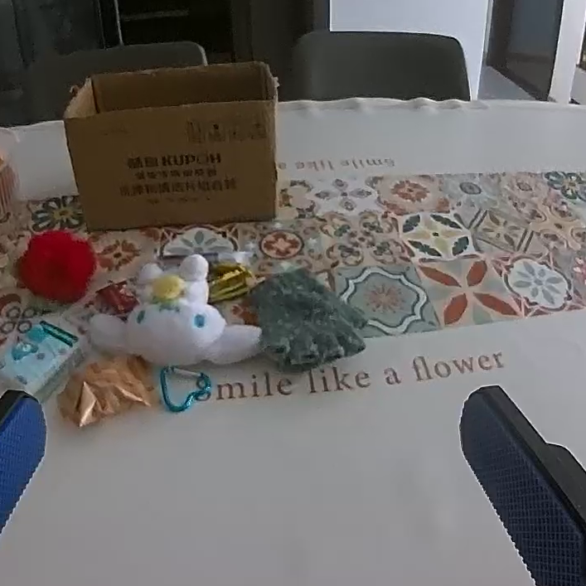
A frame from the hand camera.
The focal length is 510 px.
[request] Please state which is bigger in real life, the cardboard box located at (167, 144) or the red pompom.
[reply] The cardboard box
[request] Compared with the red pompom, is the blue carabiner further right or left in the photo?
[reply] Right
[request] If the robot picked up the red pompom, which horizontal direction would it need to carry it to reach the cardboard box located at (167, 144)?
[reply] Right
[request] relative to the blue carabiner, is the red pompom down or up in the photo
[reply] Up
[request] In the frame, is the white plush bunny to the right or to the left of the red pompom?
[reply] Right
[request] Vertically in the image, from the cardboard box located at (167, 144) to the red pompom: up or down?
[reply] Down
